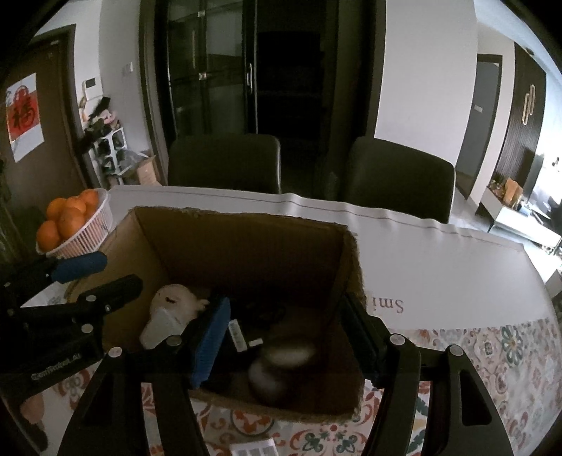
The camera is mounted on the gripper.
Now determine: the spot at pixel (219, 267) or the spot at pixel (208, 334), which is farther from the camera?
the spot at pixel (219, 267)

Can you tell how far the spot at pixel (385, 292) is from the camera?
roughly 30.2 cm

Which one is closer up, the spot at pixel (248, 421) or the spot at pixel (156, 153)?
the spot at pixel (248, 421)

